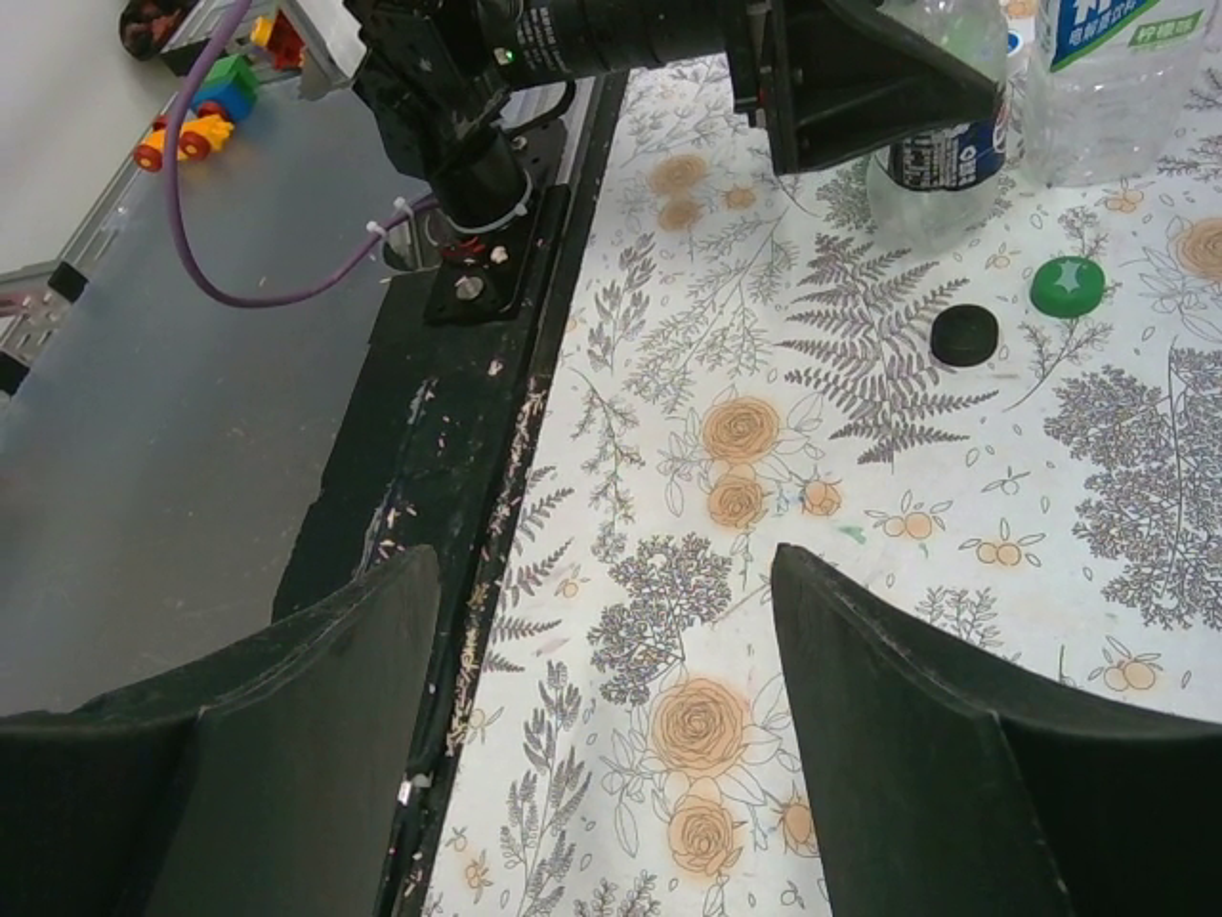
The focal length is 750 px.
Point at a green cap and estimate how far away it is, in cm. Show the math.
Pixel: (1066, 287)
Edge pixels: (1068, 256), (1068, 318)
Span in the image = 318 - 256 = 62 px
Physical span ≈ 3.0 cm
Depth = focal length · physical span / span in the image = 750 · 3.0 / 62 = 36.3 cm
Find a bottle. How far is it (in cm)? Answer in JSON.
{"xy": [930, 186], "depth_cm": 36.5}
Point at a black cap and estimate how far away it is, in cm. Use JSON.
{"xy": [965, 329], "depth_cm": 35.3}
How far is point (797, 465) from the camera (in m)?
0.36
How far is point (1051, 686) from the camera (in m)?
0.08
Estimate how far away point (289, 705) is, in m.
0.08
